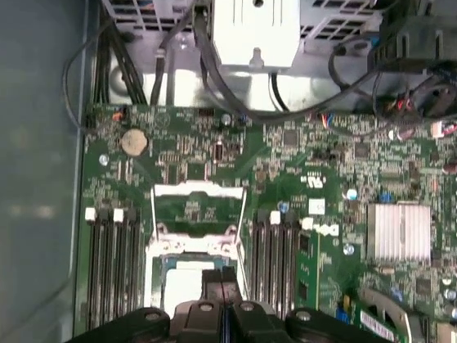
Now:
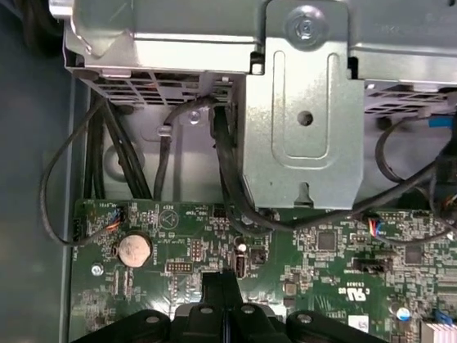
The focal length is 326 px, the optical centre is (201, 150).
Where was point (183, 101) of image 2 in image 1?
[174, 22]
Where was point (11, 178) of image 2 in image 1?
[44, 52]
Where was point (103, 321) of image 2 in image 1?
[108, 201]
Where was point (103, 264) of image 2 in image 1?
[108, 155]
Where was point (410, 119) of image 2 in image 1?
[360, 46]
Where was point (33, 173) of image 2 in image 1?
[58, 60]
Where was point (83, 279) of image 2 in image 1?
[92, 167]
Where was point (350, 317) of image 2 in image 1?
[310, 200]
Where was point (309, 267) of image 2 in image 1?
[276, 159]
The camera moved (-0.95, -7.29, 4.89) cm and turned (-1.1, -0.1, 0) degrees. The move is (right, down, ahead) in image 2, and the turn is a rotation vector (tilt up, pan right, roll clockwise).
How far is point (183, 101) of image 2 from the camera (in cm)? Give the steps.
Same point in image 1: (174, 22)
Lens distortion: small
With the camera's turn undone = (174, 22) rotated by (1.1, 0.1, 0) degrees = (174, 15)
Shift in y = 15 - 101 = -86 px
Pixels from centre = 15 - 150 = -135 px
Depth = (focal length * move down - pixels from centre * move ahead) / shift = (326 * (-7.29) - (-135) * 4.89) / (-86) = (-2376.54 - (-660.15)) / (-86) = -1716.39 / (-86) = 20.0 cm
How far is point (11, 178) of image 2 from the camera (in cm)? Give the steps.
Same point in image 1: (44, 52)
Lens distortion: small
With the camera's turn undone = (44, 52) rotated by (1.1, 0.1, 0) degrees = (44, 45)
Shift in y = 45 - 178 = -133 px
Pixels from centre = 45 - 150 = -105 px
Depth = (focal length * move down - pixels from centre * move ahead) / shift = (326 * (-7.29) - (-105) * 4.89) / (-133) = (-2376.54 - (-513.45)) / (-133) = -1863.09 / (-133) = 14.0 cm
